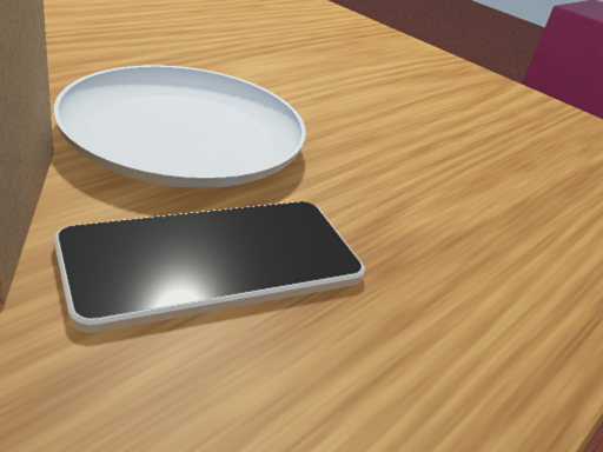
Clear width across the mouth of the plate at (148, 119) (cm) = 16.1
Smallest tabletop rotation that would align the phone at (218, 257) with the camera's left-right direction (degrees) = 25
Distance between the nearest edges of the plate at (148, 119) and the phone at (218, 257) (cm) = 1.8
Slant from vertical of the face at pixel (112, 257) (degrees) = 90
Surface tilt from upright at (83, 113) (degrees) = 64
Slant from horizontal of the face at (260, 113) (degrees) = 27
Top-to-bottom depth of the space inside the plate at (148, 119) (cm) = 1.6
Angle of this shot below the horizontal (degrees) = 34
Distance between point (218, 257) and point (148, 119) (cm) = 16.5
